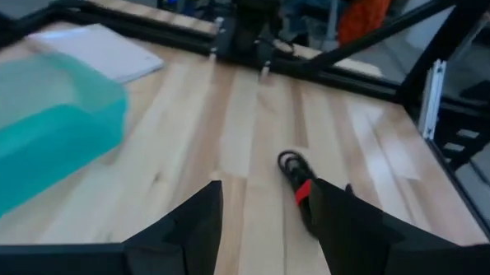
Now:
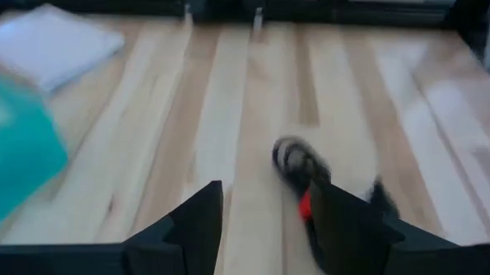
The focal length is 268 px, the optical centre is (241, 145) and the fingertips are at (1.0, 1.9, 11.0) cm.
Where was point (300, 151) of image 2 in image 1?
[297, 160]
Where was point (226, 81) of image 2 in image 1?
[241, 107]
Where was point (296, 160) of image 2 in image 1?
[294, 165]
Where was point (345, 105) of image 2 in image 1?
[326, 138]
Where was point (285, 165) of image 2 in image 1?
[286, 168]
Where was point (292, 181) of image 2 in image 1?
[290, 179]
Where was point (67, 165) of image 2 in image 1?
[120, 143]
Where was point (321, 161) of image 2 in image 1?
[311, 170]
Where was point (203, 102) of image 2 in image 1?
[225, 118]
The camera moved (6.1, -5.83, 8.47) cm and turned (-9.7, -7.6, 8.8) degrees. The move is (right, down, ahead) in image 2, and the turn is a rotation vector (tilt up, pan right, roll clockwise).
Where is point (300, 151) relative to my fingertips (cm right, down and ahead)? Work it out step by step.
In image 1: (297, 160)
Lens distortion: small
With the camera's turn undone = (297, 160) rotated by (9.7, 7.6, -8.8) degrees = (334, 102)
Parallax in y = 102 - 151 = -49 px
Pixels from centre = 102 - 145 = -43 px
Depth = (focal length * move down - pixels from centre * move ahead) / parallax = (268 * (-5.83) - (-43) * 8.47) / (-49) = (-1562.44 - (-364.21)) / (-49) = -1198.23 / (-49) = 24.5 cm
Right of the camera = (x - centre x) * depth / focal length = (300 - 241) * 24.5 / 268 = 5.4 cm
Down from the camera = (y - centre y) * depth / focal length = (151 - 145) * 24.5 / 268 = 0.5 cm
From the fingertips = (right, down, depth) - fingertips = (5.4, 0.5, 24.5) - (1.0, 1.9, 11.0) = (4.4, -1.4, 13.5) cm
Would the fingertips close on that exact spot? no
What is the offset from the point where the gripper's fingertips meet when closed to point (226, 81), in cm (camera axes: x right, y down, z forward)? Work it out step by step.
In image 1: (241, 107)
Lens distortion: small
With the camera's turn undone = (241, 107) rotated by (9.7, 7.6, -8.8) degrees = (268, 56)
Parallax in x = 268 - 226 = 42 px
Pixels from centre = 268 - 241 = 27 px
Depth = (focal length * move right - pixels from centre * move ahead) / parallax = (268 * 6.1 - 27 * 8.47) / 42 = (1634.8 - 228.69) / 42 = 1406.11 / 42 = 33.5 cm
Right of the camera = (x - centre x) * depth / focal length = (226 - 241) * 33.5 / 268 = -1.9 cm
Down from the camera = (y - centre y) * depth / focal length = (81 - 145) * 33.5 / 268 = -8.0 cm
From the fingertips = (right, down, depth) - fingertips = (-1.9, -8.0, 33.5) - (1.0, 1.9, 11.0) = (-2.9, -9.9, 22.5) cm
Would the fingertips close on that exact spot? no
